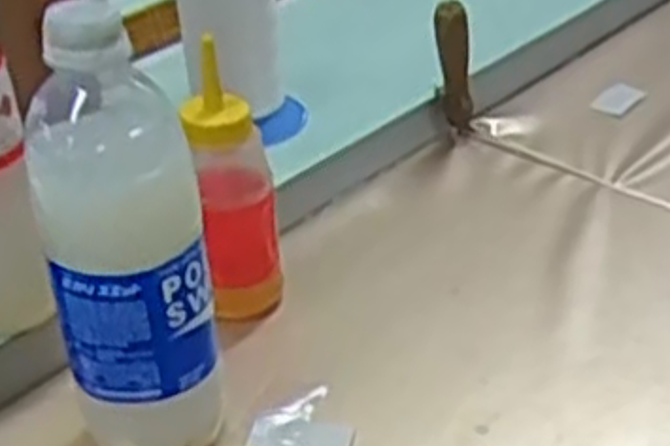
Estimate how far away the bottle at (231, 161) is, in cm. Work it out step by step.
Endpoints: (205, 34), (258, 319)
Real span ≈ 14.6 cm
Span in pixels = √((258 − 205)² + (319 − 34)²) = 290 px
Focal length ≈ 1190 px
Distance from the camera = focal length × real span ÷ span in pixels = 1190 × 14.6 ÷ 290 = 59.9 cm
